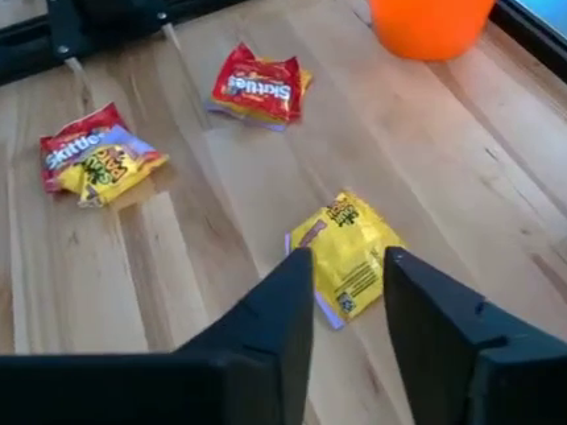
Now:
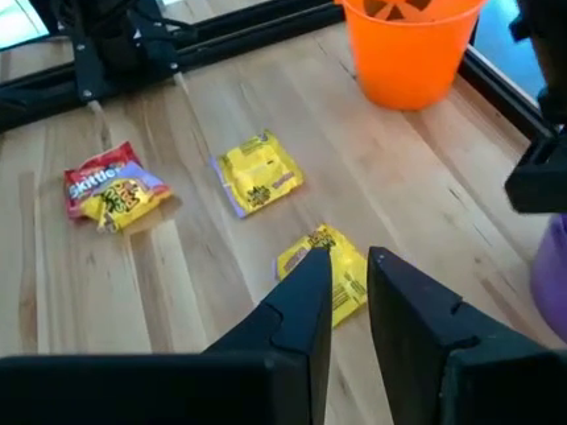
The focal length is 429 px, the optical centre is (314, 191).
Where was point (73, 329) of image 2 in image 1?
[55, 320]
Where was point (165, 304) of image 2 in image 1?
[161, 289]
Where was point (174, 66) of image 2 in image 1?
[163, 16]
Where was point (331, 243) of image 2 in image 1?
[354, 214]
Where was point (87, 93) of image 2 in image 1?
[64, 49]
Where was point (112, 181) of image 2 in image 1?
[95, 148]
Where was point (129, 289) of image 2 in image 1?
[119, 273]
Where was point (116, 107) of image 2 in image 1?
[98, 65]
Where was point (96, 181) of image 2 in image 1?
[77, 149]
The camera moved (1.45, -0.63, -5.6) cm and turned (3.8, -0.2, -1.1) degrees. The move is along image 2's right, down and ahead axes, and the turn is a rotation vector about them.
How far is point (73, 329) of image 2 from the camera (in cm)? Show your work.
Match in image 1: (55, 320)
Lens distortion: small
With the camera's turn undone = (55, 320) rotated by (-3.8, 0.2, 1.1) degrees = (49, 346)
Disparity in x = 49 − 73 = -24 px
Pixels from centre = 49 − 314 = -265 px
Depth = (focal length × move right − pixels from centre × move ahead) / disparity = (429 × 1.45 − (-265) × (-5.6)) / (-24) = (622.05 − 1484) / (-24) = -861.95 / (-24) = 35.9 cm
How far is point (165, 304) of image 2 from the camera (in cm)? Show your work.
Match in image 1: (161, 289)
Lens distortion: small
With the camera's turn undone = (161, 289) rotated by (-3.8, 0.2, 1.1) degrees = (158, 316)
Disparity in y = 316 − 304 = 12 px
Pixels from centre = 316 − 191 = 125 px
Depth = (focal length × move down − pixels from centre × move ahead) / disparity = (429 × (-0.63) − 125 × (-5.6)) / 12 = (-270.27 − (-700)) / 12 = 429.73 / 12 = 35.8 cm
